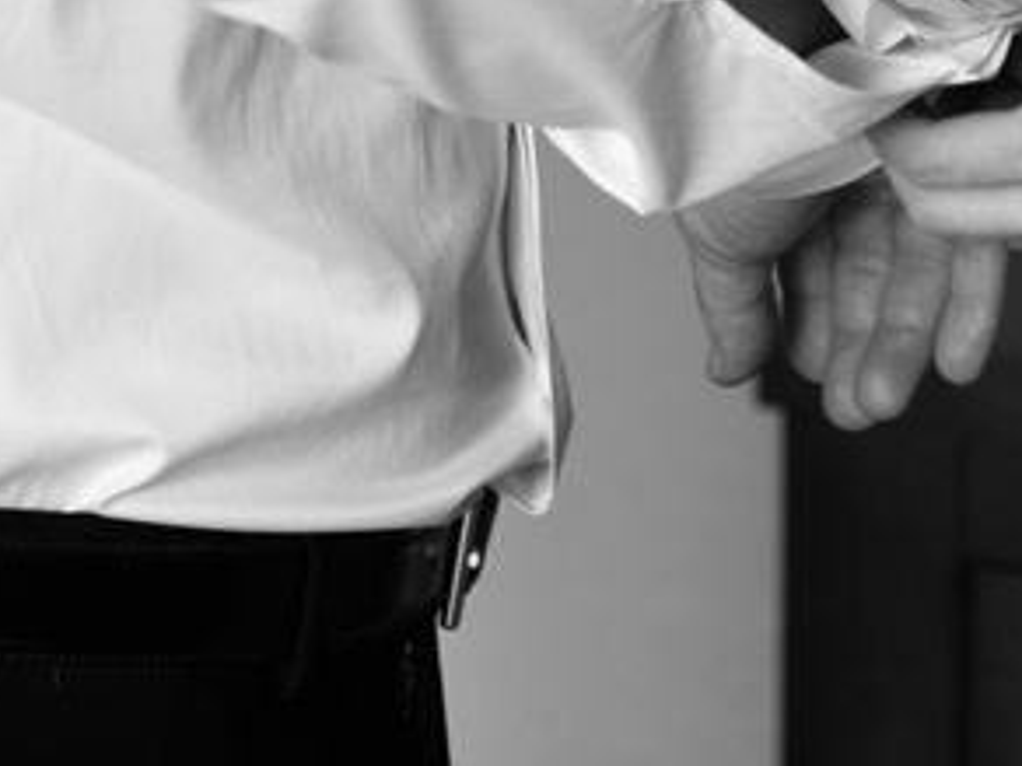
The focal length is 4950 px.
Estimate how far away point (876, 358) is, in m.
1.473
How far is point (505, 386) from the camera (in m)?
1.329
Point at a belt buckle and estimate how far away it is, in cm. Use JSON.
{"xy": [467, 554], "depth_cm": 135.2}
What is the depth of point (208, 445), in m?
1.241
